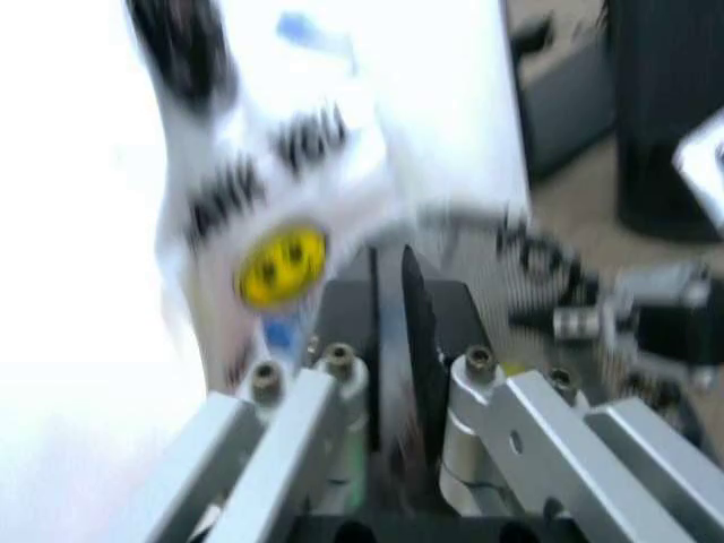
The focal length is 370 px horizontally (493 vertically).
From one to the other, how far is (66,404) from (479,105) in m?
0.635

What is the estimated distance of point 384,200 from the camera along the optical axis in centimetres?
46.3

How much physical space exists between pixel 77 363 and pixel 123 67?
222 mm

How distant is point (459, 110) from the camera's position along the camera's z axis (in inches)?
23.26

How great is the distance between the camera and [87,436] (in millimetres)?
378

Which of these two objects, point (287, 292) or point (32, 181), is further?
point (287, 292)

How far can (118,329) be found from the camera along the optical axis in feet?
1.234

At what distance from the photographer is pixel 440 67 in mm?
551

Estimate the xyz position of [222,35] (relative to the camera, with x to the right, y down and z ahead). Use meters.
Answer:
(-0.137, -0.177, 0.359)

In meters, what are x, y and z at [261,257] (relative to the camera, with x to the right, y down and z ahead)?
(-0.117, -0.016, 0.431)

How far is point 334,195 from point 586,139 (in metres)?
0.870

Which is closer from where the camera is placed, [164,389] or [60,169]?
[60,169]

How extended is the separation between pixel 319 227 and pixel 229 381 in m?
0.171

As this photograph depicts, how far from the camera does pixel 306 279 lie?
1.487 feet

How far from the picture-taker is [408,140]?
1.782 feet

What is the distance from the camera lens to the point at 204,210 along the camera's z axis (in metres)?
0.394

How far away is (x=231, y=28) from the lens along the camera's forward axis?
0.363 metres

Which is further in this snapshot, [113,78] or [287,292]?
[287,292]

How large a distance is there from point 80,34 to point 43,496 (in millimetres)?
337

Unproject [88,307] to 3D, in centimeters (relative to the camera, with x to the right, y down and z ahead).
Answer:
(-26.9, 2.3, 35.8)

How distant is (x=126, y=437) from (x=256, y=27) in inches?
14.07
